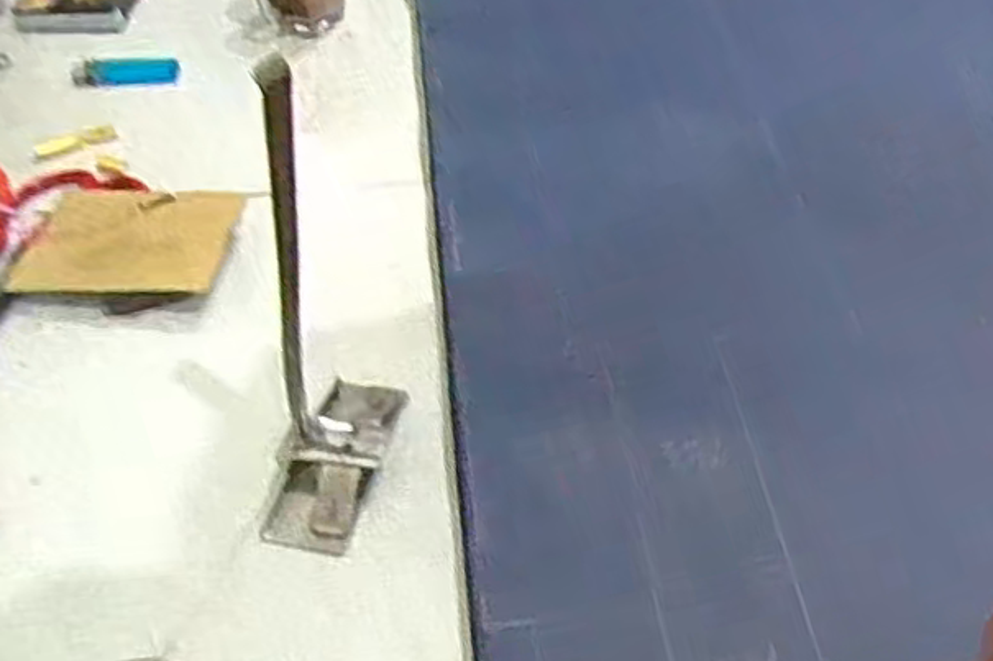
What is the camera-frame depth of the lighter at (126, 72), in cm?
78.6
